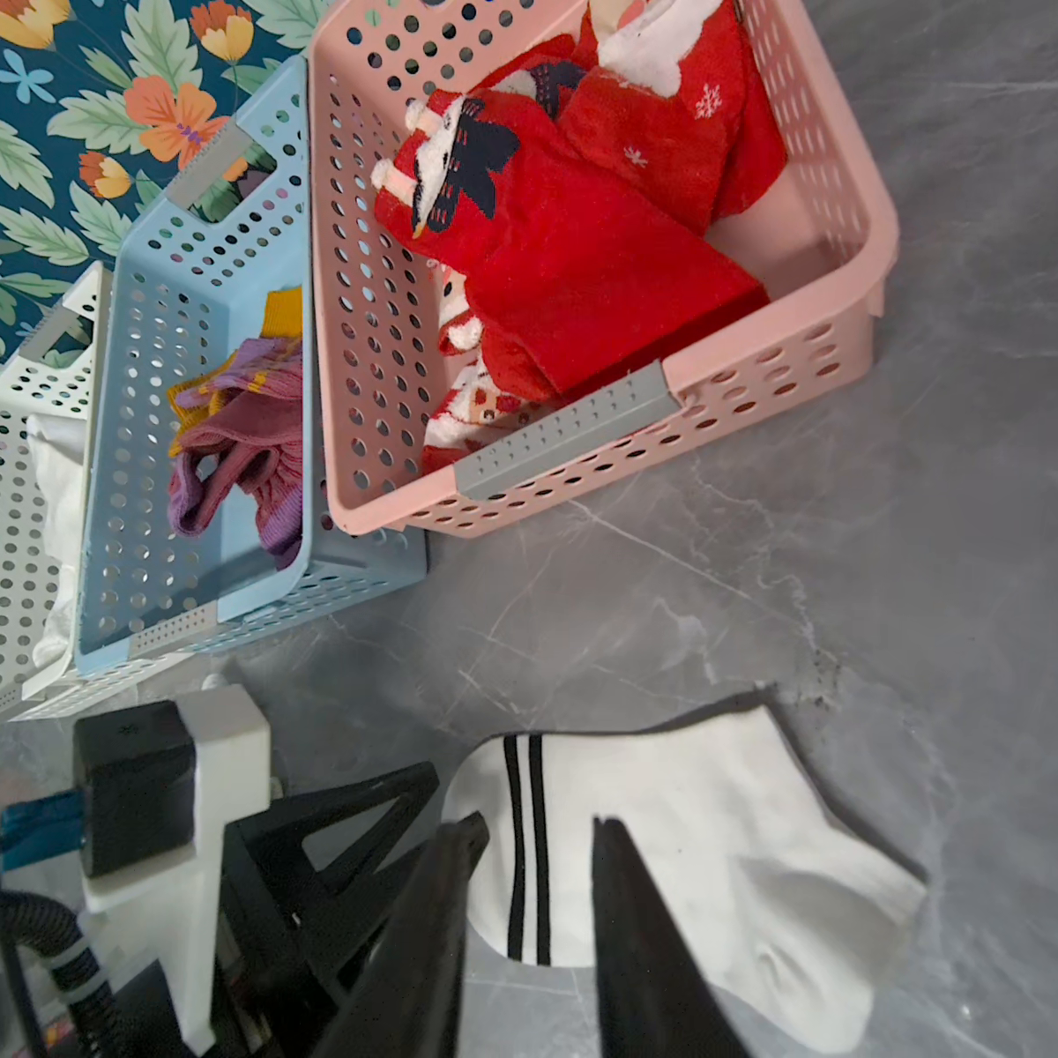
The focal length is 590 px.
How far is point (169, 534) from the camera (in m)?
0.403
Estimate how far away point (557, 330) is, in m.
0.227
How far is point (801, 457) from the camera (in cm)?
22.9
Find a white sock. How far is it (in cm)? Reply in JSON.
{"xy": [793, 905], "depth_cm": 19.8}
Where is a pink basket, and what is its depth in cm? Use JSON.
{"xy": [393, 49], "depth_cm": 35.2}
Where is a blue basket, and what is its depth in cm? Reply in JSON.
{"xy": [170, 592], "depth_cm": 39.1}
